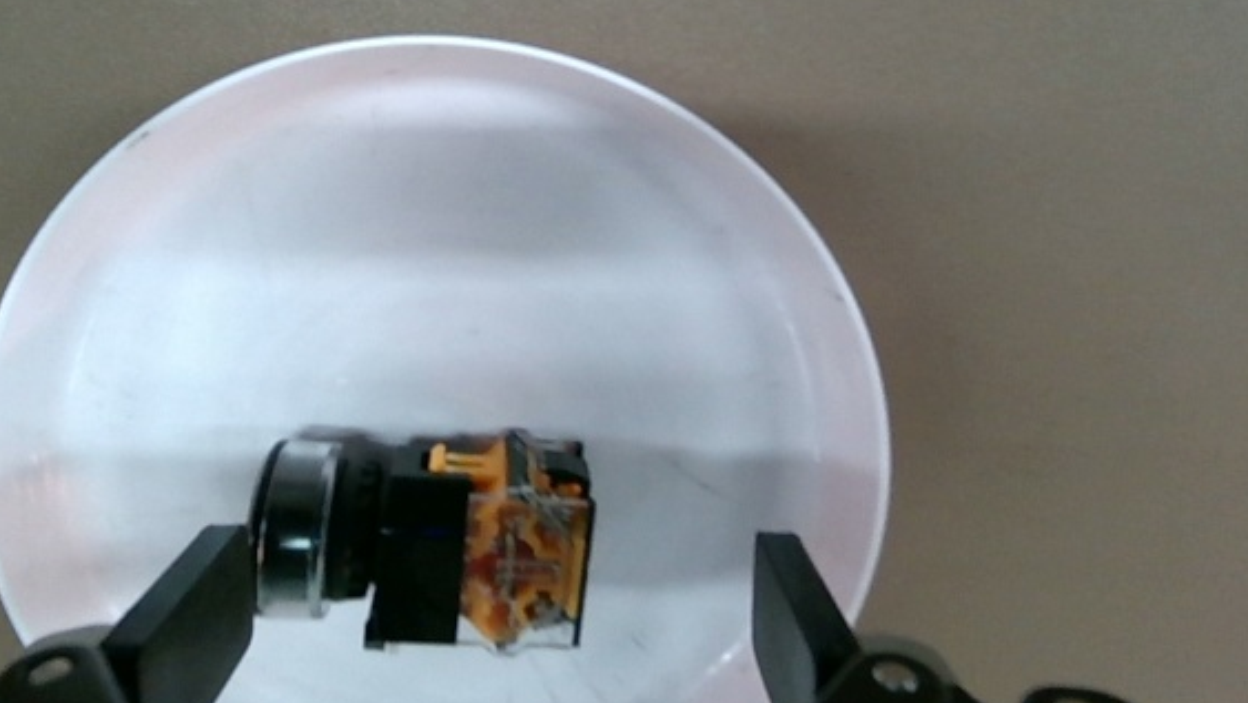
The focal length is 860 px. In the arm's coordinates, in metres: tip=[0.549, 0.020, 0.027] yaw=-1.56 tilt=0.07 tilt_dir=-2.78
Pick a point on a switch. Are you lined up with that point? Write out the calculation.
Switch: pixel (493, 548)
Spot straight below the gripper: (510, 546)
Error right in the image ~ -0.003 m
Error up in the image ~ 0.000 m
Image right, in the arm's axes = (cos(yaw), sin(yaw)) = (cos(-1.56), sin(-1.56)) = (0.011, -1.000)
Image up, in the arm's axes = (-sin(yaw), cos(yaw)) = (1.000, 0.011)
Move = error right * image right + error up * image up = -0.003 * (0.011, -1.000) + 0.000 * (1.000, 0.011) = (0.000, 0.003) m
New position = tip + move = (0.549, 0.020) + (0.000, 0.003) = (0.549, 0.023) m
Distance to move = sqrt(0.000**2 + 0.003**2) = 0.003 m
Lined up (within 0.02 m)? 0.003 < 0.02, so yes
